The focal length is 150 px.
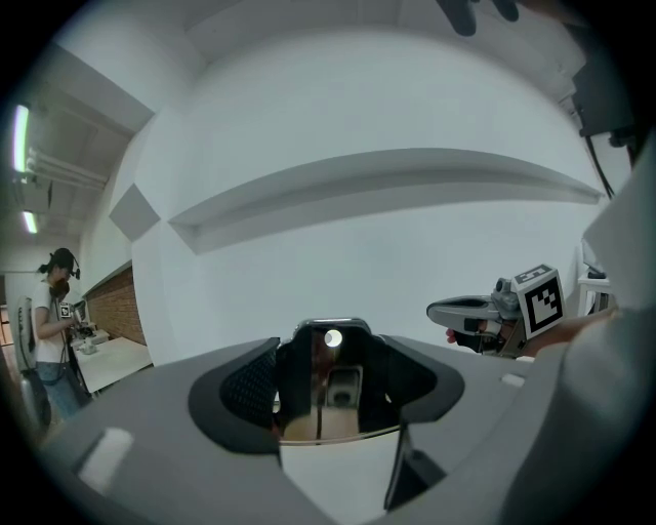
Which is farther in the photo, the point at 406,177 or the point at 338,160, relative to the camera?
the point at 406,177

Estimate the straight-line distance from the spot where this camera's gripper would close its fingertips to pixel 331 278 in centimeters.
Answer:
42.3

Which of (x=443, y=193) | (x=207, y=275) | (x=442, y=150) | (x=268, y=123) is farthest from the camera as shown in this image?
(x=207, y=275)

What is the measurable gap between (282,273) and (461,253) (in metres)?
0.68

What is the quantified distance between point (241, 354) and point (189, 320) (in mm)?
700

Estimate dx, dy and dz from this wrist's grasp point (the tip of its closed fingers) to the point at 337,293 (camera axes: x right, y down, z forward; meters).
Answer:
(0.027, 0.058, 0.420)

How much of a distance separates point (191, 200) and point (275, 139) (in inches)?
14.53

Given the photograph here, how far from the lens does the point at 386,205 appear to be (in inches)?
20.06

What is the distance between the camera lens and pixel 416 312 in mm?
494

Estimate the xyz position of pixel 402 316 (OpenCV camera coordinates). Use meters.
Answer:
(0.264, 0.193, 0.500)

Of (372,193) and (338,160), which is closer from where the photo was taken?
(338,160)

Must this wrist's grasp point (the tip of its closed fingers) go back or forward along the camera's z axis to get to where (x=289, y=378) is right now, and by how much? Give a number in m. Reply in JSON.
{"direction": "back", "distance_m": 0.019}

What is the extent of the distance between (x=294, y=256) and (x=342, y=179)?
0.33m

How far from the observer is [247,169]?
40.5cm

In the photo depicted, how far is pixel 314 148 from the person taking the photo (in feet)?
1.25

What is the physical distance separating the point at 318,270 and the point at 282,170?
337 millimetres

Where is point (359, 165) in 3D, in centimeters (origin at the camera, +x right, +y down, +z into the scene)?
(9.9, -30.2, 43.3)

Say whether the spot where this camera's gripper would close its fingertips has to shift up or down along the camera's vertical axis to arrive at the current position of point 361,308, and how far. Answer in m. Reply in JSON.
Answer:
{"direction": "down", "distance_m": 0.108}

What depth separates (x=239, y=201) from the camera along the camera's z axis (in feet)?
1.67

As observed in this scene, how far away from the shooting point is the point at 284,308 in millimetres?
552

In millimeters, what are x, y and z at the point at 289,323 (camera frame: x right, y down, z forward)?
(-143, 231, 549)

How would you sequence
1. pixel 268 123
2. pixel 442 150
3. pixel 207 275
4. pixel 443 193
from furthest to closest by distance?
1. pixel 207 275
2. pixel 443 193
3. pixel 268 123
4. pixel 442 150

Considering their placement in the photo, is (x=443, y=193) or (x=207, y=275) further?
(x=207, y=275)

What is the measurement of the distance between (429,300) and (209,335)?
948mm

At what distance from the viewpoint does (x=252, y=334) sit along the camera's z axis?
0.56 meters

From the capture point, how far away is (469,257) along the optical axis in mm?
468

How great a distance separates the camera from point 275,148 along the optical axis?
39.6 centimetres
